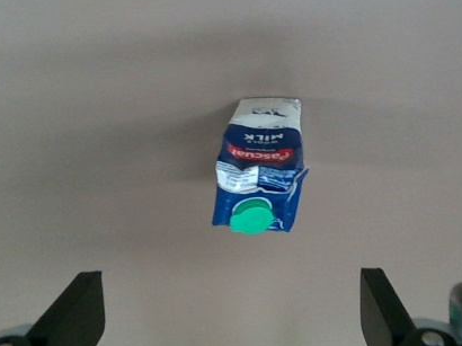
Prompt: How deep is the milk carton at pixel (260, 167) relative to the fingertips, in the gripper's pointing direction? Report lengths in mm. A rough figure will do. Number only.
Response: 182

Prompt: How far do I need to slide sideways to line up with the milk carton? Report lengths in mm. A rough figure will do. Number only. Count right as positive.
Response: 13

